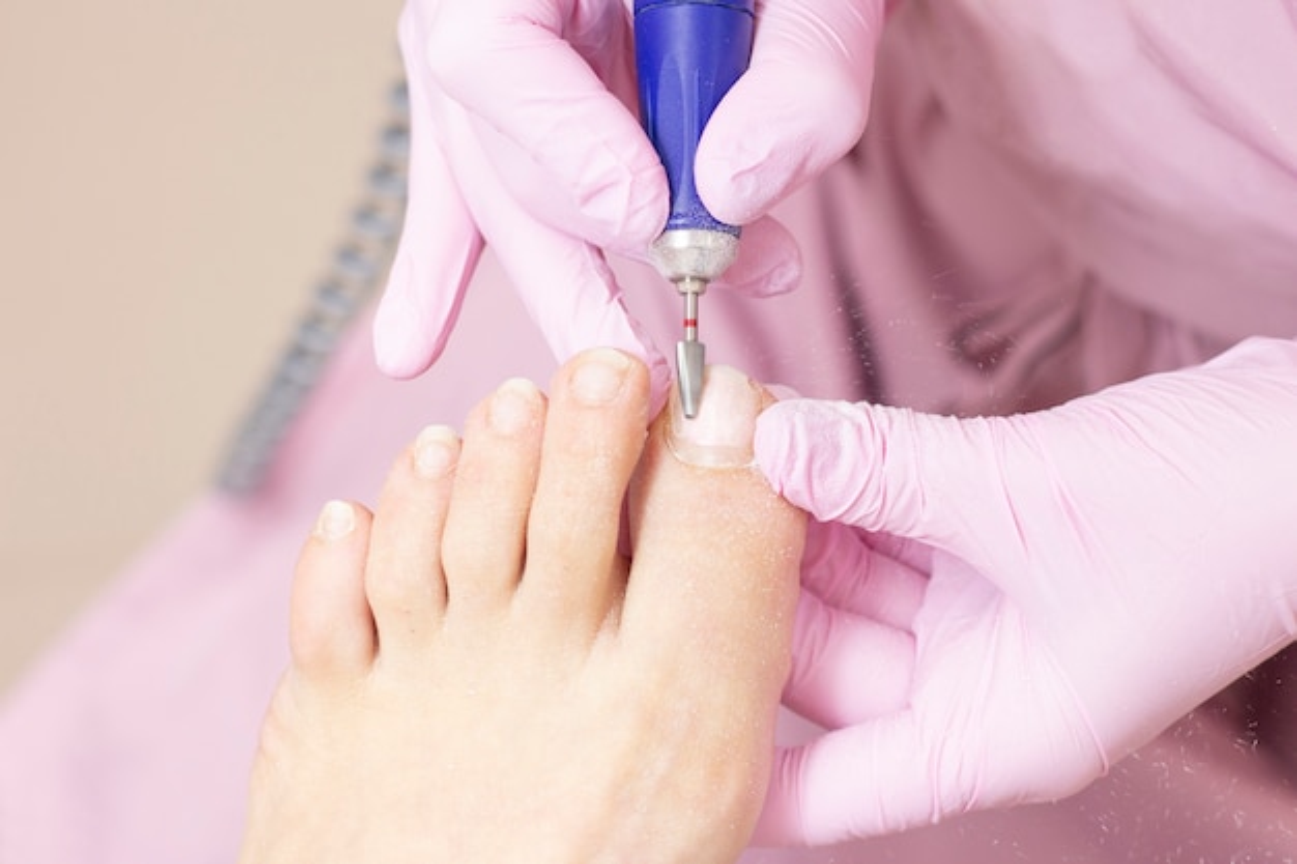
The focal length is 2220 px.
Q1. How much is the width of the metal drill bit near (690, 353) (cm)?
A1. roughly 0.4 centimetres

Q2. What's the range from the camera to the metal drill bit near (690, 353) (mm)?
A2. About 339 millimetres.

